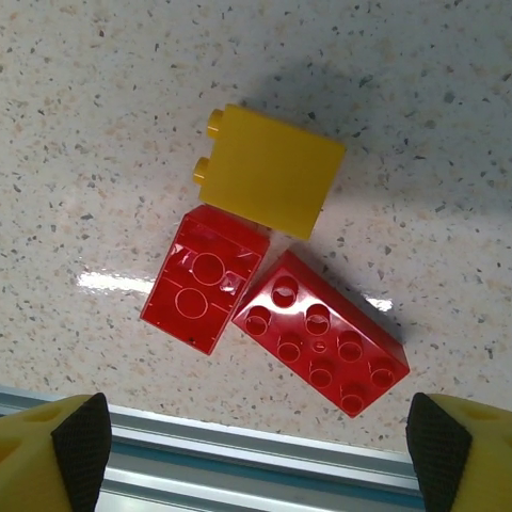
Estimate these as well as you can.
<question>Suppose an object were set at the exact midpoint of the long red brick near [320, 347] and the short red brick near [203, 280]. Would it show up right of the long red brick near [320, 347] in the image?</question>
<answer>no</answer>
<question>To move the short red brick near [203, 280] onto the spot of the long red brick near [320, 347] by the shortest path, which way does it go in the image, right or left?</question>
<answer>right</answer>
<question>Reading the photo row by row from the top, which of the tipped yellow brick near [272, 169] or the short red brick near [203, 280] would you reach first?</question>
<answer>the tipped yellow brick</answer>
